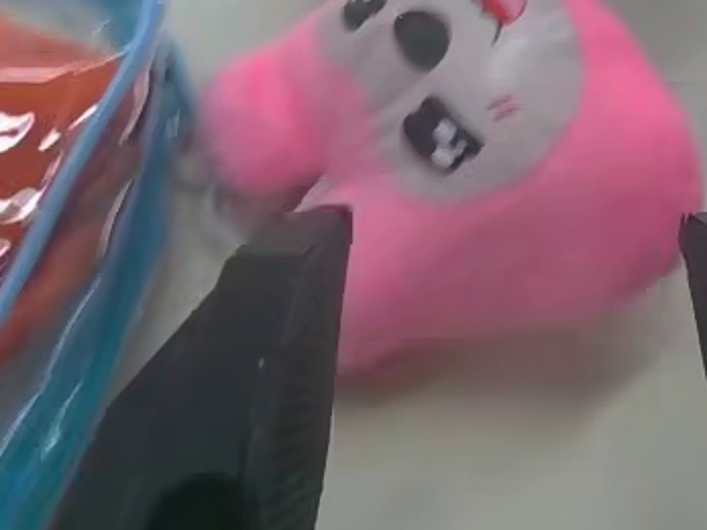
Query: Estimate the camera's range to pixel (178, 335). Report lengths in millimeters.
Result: ~73 millimeters
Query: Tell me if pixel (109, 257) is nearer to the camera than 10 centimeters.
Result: no
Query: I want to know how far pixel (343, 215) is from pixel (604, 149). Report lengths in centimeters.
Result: ~5.5 centimeters
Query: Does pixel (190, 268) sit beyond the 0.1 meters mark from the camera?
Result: yes
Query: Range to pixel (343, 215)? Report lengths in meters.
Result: ~0.112 meters
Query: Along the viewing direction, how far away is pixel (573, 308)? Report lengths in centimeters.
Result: ~15.6 centimeters
